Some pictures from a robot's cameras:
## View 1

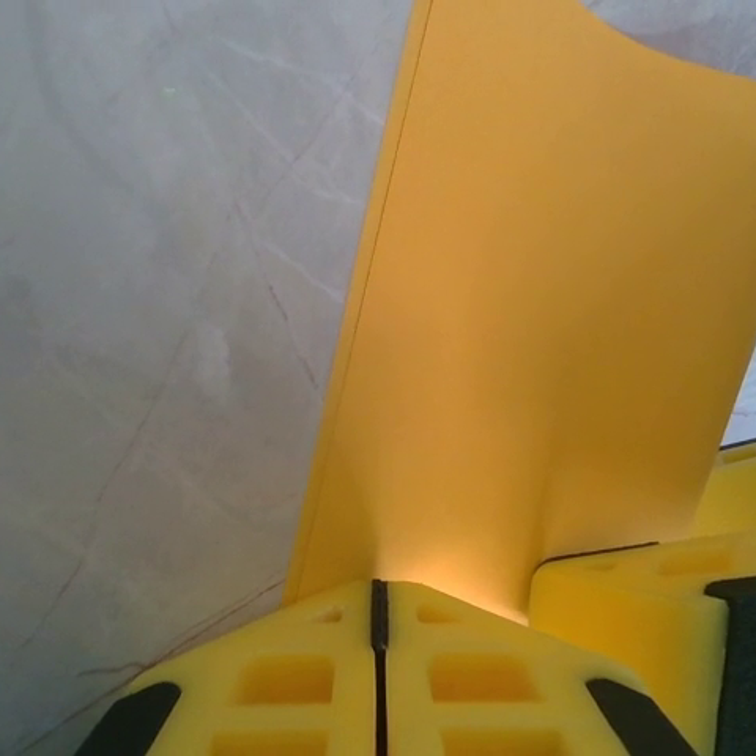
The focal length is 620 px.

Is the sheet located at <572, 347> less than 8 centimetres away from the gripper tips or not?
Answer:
Yep.
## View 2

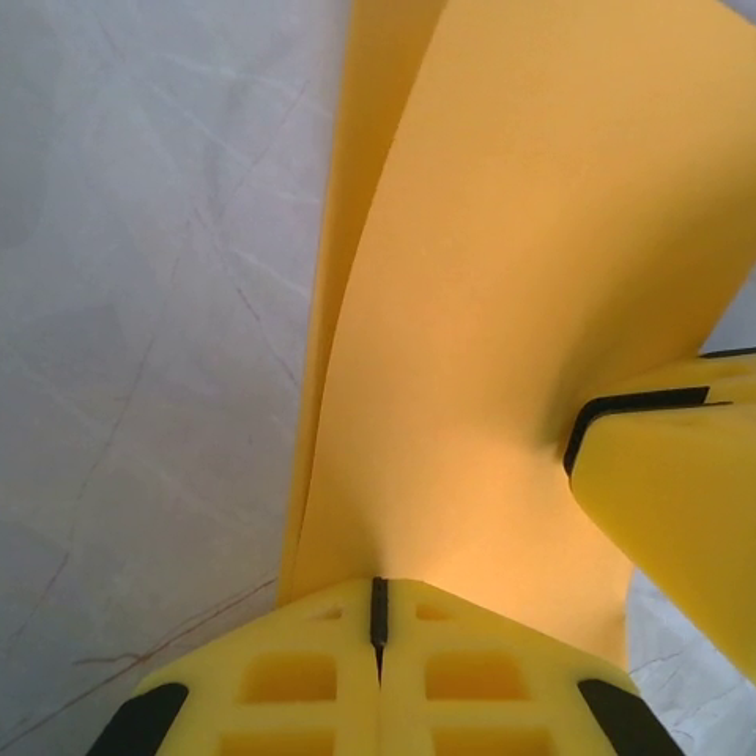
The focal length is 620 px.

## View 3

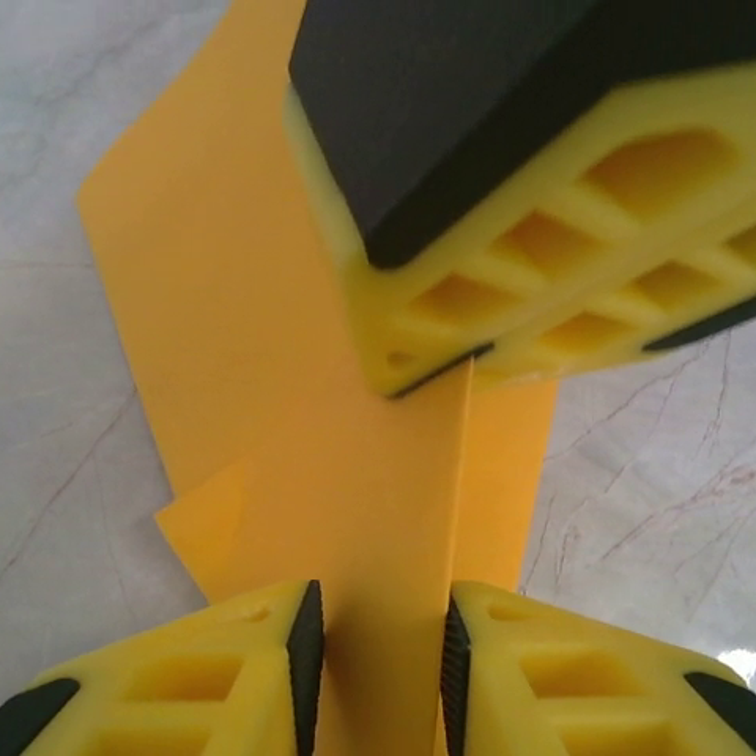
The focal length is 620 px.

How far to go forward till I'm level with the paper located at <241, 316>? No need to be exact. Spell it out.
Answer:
Five centimetres.
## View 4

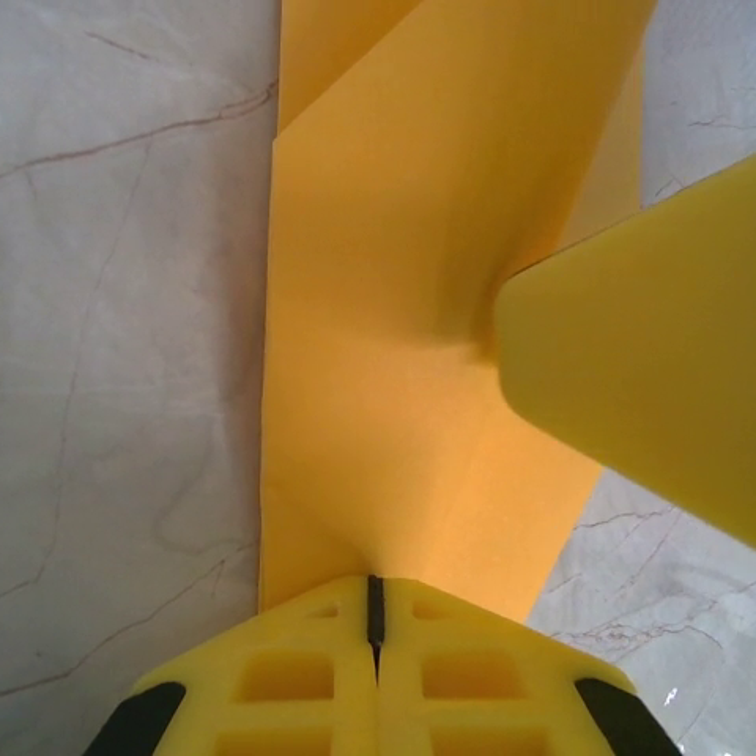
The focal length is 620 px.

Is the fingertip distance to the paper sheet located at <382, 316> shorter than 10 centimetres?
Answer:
Yep.
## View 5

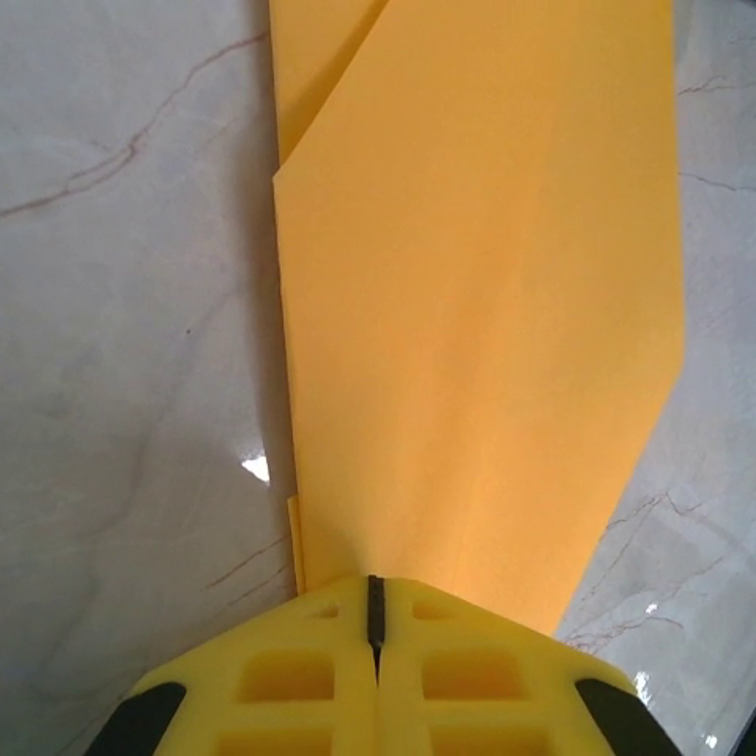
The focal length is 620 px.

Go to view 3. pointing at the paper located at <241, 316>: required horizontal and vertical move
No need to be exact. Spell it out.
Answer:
Left by three centimetres and up by three centimetres.
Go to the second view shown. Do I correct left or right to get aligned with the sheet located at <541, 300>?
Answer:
Right.
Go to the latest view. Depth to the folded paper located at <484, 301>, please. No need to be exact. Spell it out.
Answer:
Ten centimetres.
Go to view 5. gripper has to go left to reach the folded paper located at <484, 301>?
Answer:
Nope.
